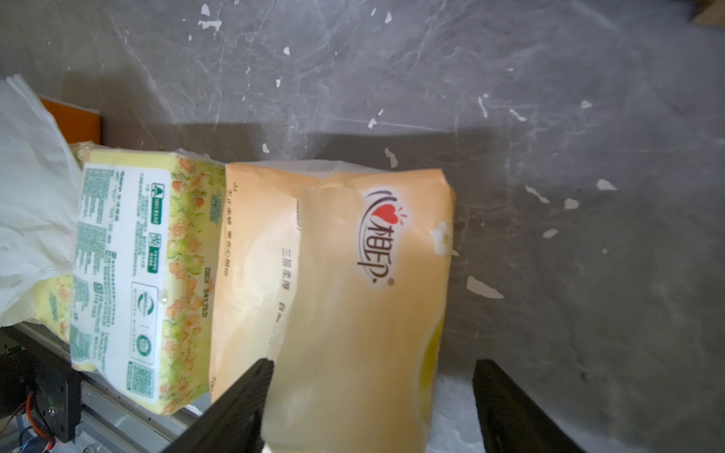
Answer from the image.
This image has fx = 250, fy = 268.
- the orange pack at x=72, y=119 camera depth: 20.9 cm
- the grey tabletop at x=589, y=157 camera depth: 10.3 cm
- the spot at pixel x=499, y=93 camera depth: 11.4 cm
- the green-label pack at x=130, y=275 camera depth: 12.7 cm
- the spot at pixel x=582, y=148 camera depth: 10.4 cm
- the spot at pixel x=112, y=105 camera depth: 22.3 cm
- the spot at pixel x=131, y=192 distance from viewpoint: 12.6 cm
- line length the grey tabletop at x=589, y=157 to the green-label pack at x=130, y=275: 21.6 cm
